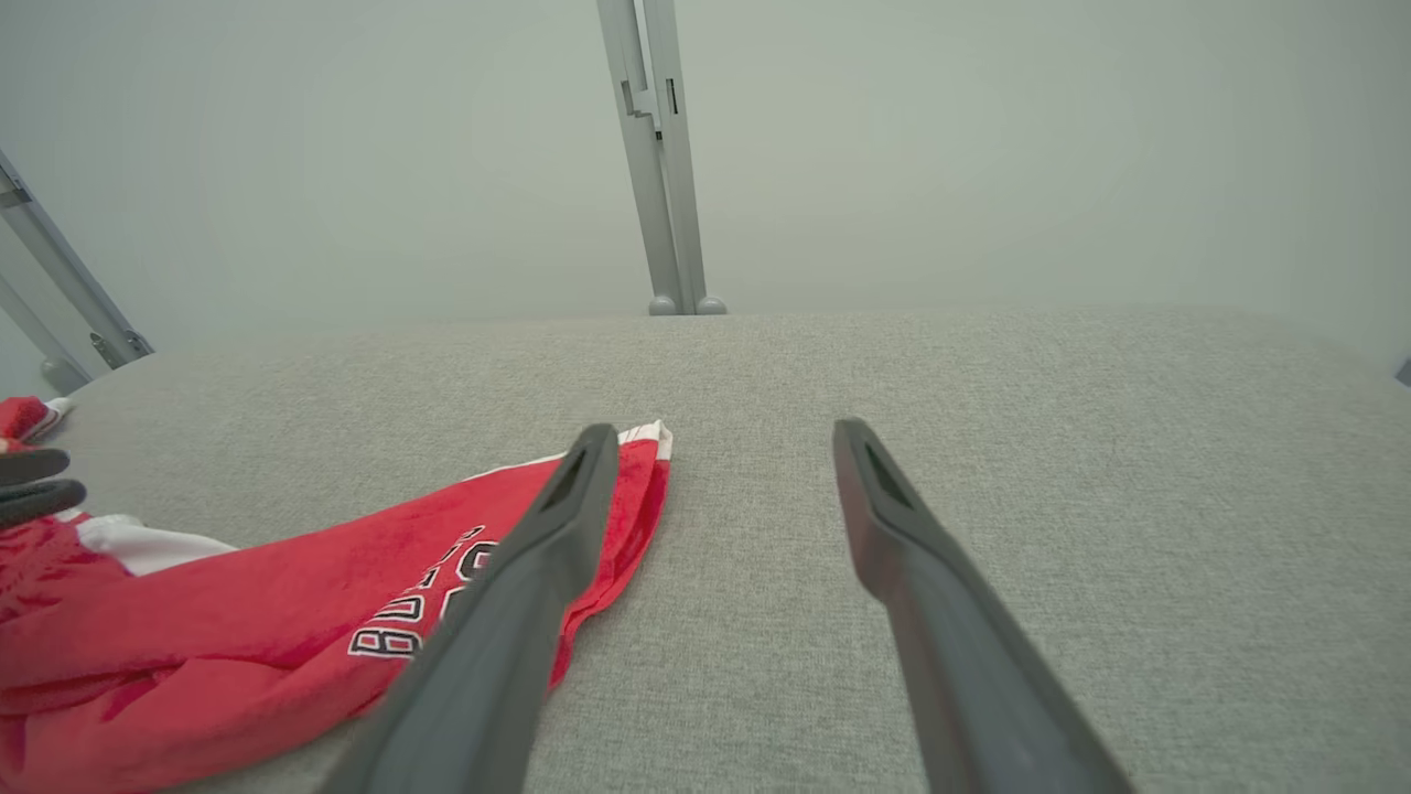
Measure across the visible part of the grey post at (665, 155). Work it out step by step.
Real span ≈ 8.1 cm
Endpoints: (626, 163), (692, 151)
Span in pixels = √((692 - 626)² + (163 - 151)²) = 67 px
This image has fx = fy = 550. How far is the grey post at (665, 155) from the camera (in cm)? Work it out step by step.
Depth = focal length · real span / span in pixels = 550 · 8.1 / 67 = 66.5 cm
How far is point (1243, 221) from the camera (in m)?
0.57
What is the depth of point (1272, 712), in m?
0.17
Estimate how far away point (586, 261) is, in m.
0.74
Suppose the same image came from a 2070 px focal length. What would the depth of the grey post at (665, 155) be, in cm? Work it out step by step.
Depth = focal length · real span / span in pixels = 2070 · 8.1 / 67 = 250.3 cm
